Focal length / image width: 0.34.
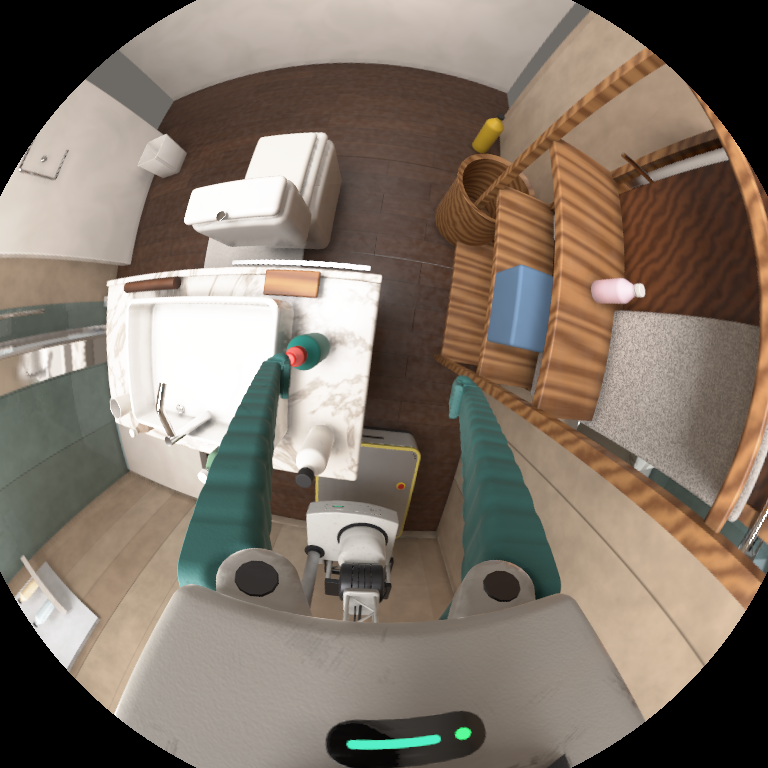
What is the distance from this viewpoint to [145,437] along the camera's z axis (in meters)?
1.351

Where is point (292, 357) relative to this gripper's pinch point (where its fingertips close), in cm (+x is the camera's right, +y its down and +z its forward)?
(-12.6, -4.0, 7.5)

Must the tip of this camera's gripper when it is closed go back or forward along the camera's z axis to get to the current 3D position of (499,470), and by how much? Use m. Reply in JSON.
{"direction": "back", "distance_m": 0.200}

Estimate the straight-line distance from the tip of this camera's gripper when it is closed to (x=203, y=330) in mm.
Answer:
525

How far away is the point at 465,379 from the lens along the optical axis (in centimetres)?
28.6

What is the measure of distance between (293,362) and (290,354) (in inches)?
0.52

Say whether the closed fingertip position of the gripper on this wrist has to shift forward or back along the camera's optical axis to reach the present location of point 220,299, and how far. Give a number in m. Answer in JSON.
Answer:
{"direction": "forward", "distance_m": 0.129}

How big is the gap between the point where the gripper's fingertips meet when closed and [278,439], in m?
0.353

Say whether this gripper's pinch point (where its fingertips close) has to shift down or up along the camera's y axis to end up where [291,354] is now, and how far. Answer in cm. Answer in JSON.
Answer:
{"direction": "up", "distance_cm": 4.4}

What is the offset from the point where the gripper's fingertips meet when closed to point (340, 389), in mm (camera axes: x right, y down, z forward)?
(-88, 14, 297)

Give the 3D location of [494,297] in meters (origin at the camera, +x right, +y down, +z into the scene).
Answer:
(0.360, -0.282, 0.754)

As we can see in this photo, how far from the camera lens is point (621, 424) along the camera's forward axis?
412mm

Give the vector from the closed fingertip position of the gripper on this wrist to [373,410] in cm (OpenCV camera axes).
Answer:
(-4.5, 15.2, 115.7)

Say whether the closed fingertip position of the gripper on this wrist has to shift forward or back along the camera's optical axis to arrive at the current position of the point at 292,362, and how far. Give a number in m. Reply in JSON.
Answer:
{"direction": "forward", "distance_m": 0.077}

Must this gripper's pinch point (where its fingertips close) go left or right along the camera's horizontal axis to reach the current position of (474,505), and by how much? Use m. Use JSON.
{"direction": "right", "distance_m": 0.052}

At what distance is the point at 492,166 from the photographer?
808mm

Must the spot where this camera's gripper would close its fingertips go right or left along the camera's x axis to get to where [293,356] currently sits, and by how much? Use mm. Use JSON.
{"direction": "left", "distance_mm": 124}

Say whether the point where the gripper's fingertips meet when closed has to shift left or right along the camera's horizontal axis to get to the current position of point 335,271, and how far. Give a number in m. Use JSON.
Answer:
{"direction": "left", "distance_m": 0.093}
